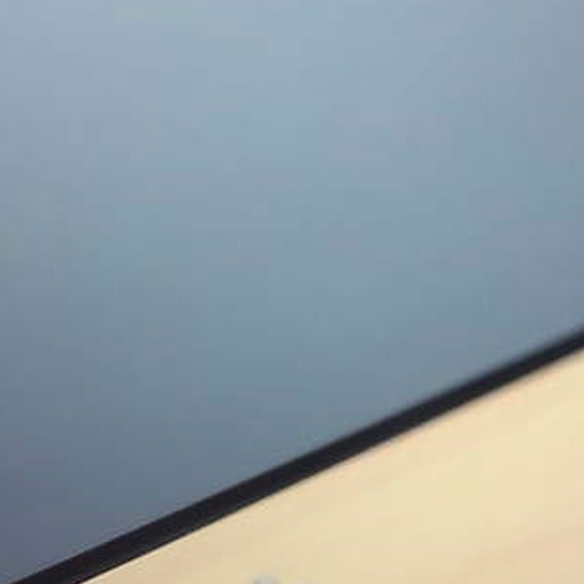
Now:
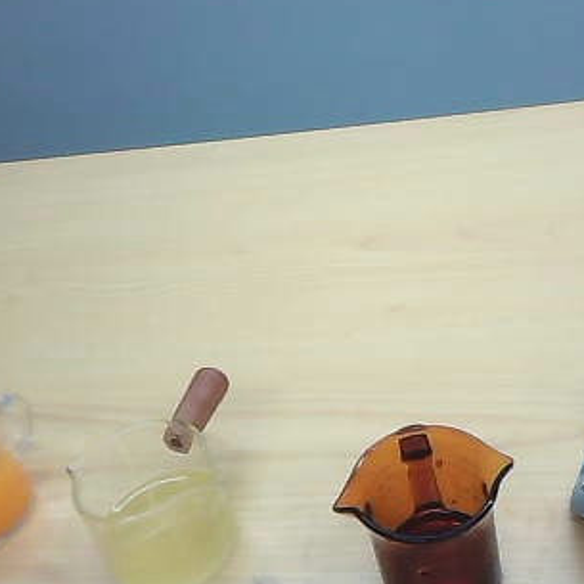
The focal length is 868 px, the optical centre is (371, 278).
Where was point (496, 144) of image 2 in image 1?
[400, 468]
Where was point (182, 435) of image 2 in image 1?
out of view
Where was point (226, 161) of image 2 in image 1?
[169, 567]
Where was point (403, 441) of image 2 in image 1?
out of view
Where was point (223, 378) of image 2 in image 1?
out of view
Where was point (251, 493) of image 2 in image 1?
out of view
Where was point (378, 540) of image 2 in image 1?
out of view
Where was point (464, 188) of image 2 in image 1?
[380, 537]
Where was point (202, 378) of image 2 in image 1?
out of view
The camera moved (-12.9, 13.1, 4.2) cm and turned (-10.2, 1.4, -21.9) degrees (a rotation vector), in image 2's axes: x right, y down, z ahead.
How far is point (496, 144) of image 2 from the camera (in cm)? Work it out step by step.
In image 1: (400, 468)
Lens distortion: small
With the camera's turn undone = (400, 468) rotated by (10.2, -1.4, 21.9) degrees = (336, 307)
Shift in y = 307 - 144 = 163 px
Pixels from centre = 307 - 278 = 29 px
Depth = (focal length · move down - pixels from centre · move ahead) / shift = (868 · 13.1 - 29 · 4.2) / 163 = (11370.8 - 121.8) / 163 = 11249 / 163 = 69.0 cm
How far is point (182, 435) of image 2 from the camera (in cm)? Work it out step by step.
In image 1: out of view, so can't triangulate
Estimated depth ≈ 41.1 cm
